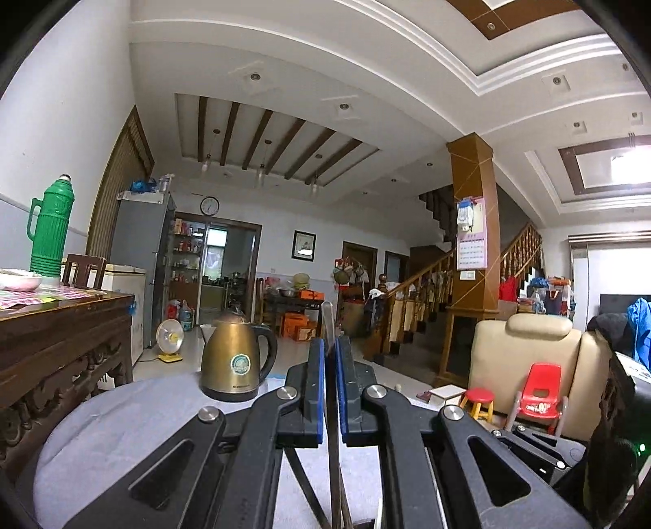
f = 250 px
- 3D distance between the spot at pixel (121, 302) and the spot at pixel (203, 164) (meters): 2.77
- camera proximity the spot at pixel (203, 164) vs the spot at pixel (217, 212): spot at pixel (203, 164)
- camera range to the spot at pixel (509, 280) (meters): 2.63
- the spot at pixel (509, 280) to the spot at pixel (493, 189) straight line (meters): 1.29
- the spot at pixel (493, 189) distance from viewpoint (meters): 2.06
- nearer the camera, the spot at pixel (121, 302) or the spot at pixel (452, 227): spot at pixel (121, 302)
